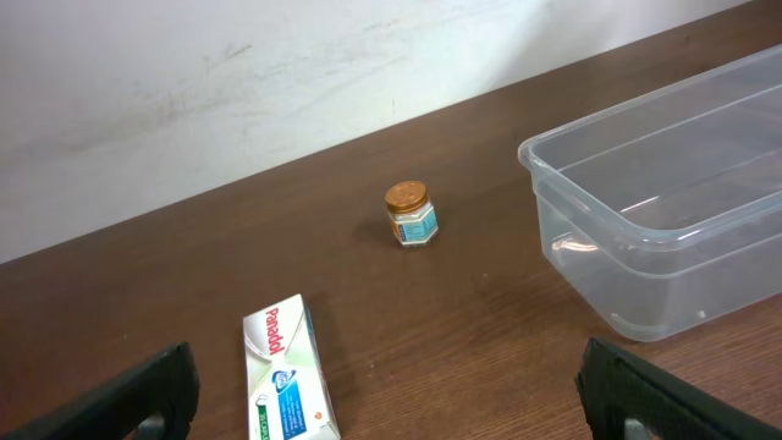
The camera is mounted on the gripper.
**Find the real distance, not the image one, between the white medicine box located at (x=287, y=374) and the small gold-lidded jar located at (x=411, y=214). Use cm.**
16.9 centimeters

**Determine the length of the small gold-lidded jar located at (x=411, y=214). Use cm.**
6.2 centimeters

**Depth reading at the white medicine box located at (x=287, y=374)? Use cm.**
26.6 centimeters

**the small gold-lidded jar located at (x=411, y=214) how wide
Use cm.**
4.2 centimeters

